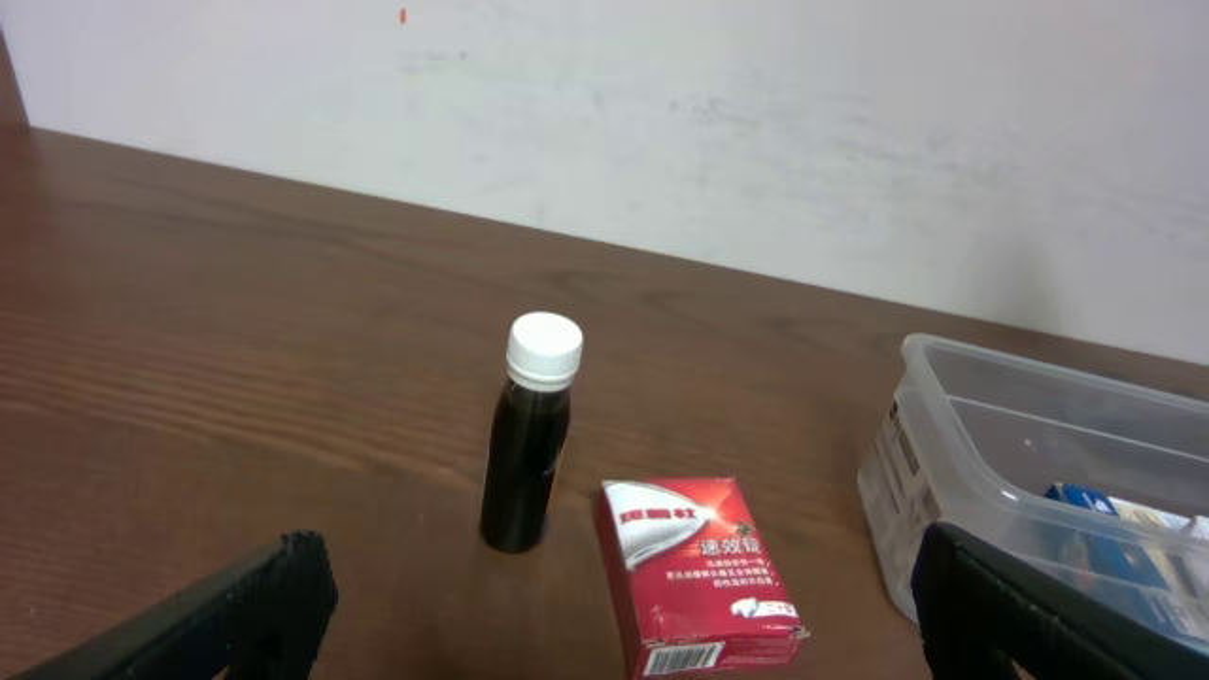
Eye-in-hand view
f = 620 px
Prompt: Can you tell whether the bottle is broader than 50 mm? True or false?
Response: false

